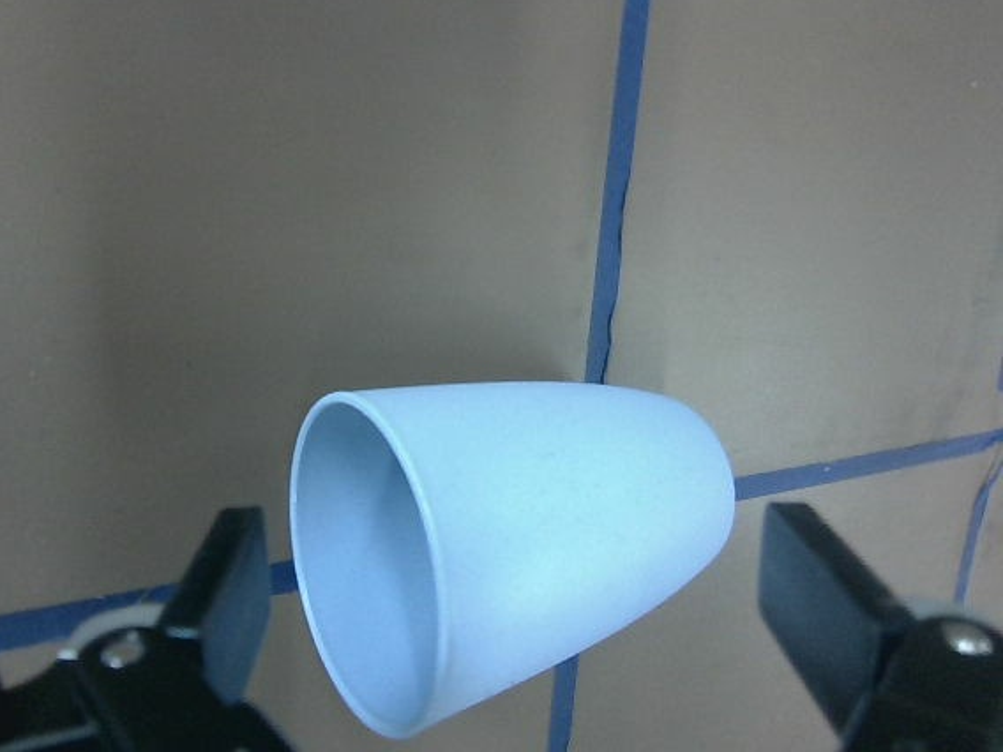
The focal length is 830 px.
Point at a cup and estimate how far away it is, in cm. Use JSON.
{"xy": [486, 526], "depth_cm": 17.0}
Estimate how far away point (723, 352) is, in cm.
29.9
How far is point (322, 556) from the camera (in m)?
0.219
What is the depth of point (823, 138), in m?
0.301
